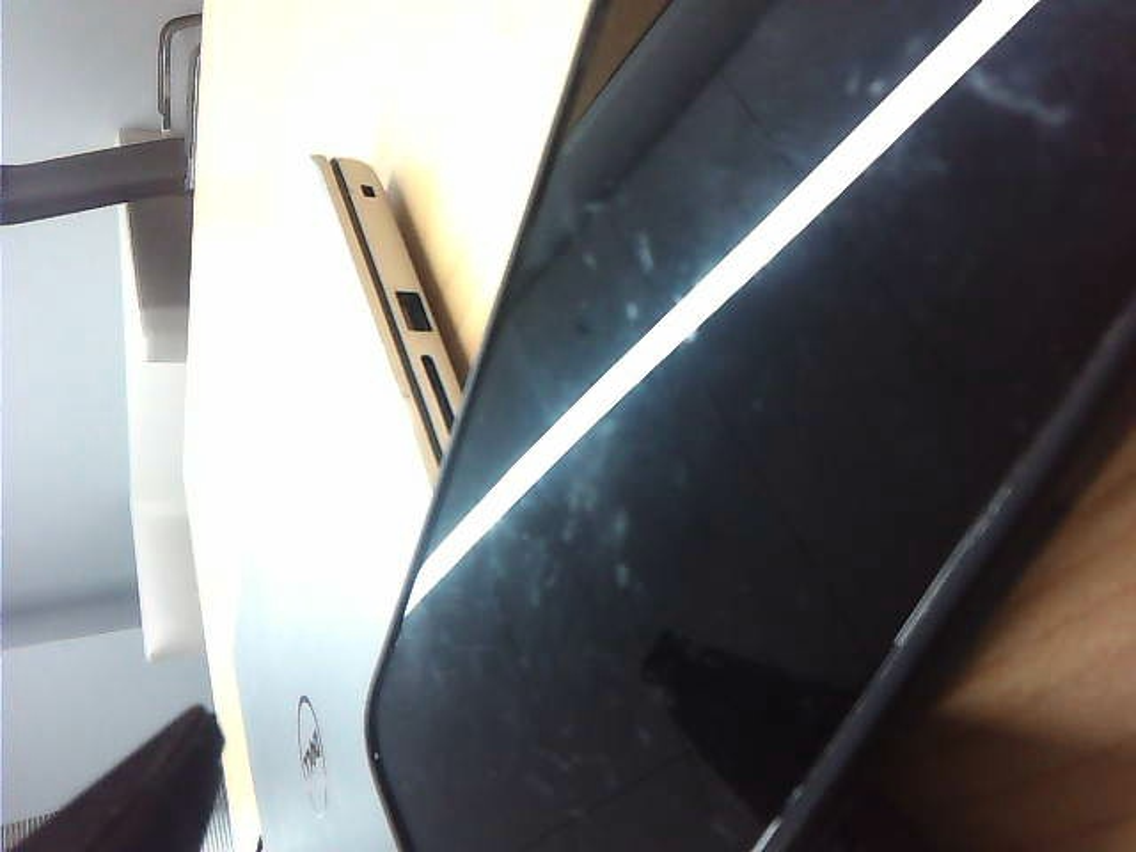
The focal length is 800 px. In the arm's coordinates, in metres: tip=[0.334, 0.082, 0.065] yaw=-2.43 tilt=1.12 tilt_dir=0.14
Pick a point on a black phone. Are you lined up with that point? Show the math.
Black phone: at (810, 338)
Going straight down, the gripper lands at: (613, 714)
Gap right in the picture: about 0.025 m
Gap up in the picture: about 0.047 m
Picture right, in the arm's axes = (cos(yaw), sin(yaw)) = (cos(-2.43), sin(-2.43)) = (-0.757, -0.653)
Picture up, in the arm's axes = (-sin(yaw), cos(yaw)) = (0.653, -0.757)
Move = gap right * picture right + gap up * picture up = 0.025 * (-0.757, -0.653) + 0.047 * (0.653, -0.757) = (0.012, -0.052) m
Target = tip + move = (0.334, 0.082) + (0.012, -0.052) = (0.346, 0.030) m
Length of the move = sqrt(0.012^2 + (-0.052)^2) = 0.053 m
Lined up (within 0.02 m)? 0.053 >= 0.02, so no
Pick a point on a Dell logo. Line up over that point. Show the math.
Dell logo: at (309, 741)
Going straight down, the gripper lands at: (613, 714)
Gap right in the picture: about -0.175 m
Gap up in the picture: about -0.072 m
Picture right, in the arm's axes = (cos(yaw), sin(yaw)) = (cos(-2.43), sin(-2.43)) = (-0.757, -0.653)
Picture up, in the arm's axes = (-sin(yaw), cos(yaw)) = (0.653, -0.757)
Move = gap right * picture right + gap up * picture up = -0.175 * (-0.757, -0.653) + (-0.072) * (0.653, -0.757) = (0.085, 0.169) m
Target = tip + move = (0.334, 0.082) + (0.085, 0.169) = (0.419, 0.251) m
Length of the move = sqrt(0.085^2 + 0.169^2) = 0.189 m
Lined up before the move (within 0.02 m)? 0.189 >= 0.02, so no
